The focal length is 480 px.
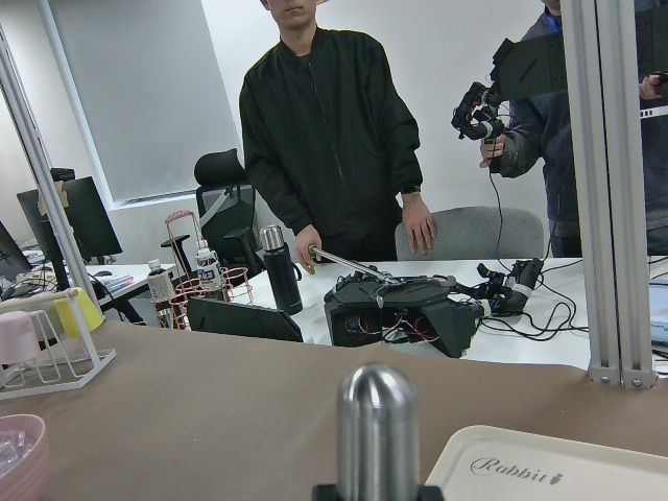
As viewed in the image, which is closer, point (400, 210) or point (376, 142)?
point (376, 142)

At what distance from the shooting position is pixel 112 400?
2.738 ft

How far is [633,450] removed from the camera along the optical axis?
0.479 metres

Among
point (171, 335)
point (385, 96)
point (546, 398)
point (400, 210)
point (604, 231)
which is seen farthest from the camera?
point (400, 210)

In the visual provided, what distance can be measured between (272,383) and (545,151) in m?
1.215

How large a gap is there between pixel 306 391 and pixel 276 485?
0.186 metres

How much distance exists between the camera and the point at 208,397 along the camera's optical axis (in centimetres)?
77.2

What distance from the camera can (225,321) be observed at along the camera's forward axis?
1.075 meters

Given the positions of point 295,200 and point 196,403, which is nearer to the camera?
point 196,403

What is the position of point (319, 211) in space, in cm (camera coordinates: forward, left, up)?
(162.6, 5.2, 12.7)

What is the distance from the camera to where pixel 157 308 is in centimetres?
130.6

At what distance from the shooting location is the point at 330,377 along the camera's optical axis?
0.747 metres

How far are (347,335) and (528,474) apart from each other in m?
0.579

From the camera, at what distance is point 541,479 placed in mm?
472

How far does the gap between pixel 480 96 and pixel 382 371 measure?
1255 mm

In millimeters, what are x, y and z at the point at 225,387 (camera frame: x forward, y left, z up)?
(790, 179, -227)

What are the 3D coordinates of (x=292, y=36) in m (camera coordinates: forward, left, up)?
(1.521, 0.134, 0.671)

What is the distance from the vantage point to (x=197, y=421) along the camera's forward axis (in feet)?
2.335

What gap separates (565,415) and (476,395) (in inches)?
4.33

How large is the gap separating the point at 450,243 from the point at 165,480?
3.630 feet

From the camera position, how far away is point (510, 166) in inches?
60.37

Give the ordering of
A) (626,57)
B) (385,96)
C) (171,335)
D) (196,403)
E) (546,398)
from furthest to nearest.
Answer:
(385,96), (171,335), (196,403), (546,398), (626,57)

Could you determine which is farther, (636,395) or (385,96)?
(385,96)
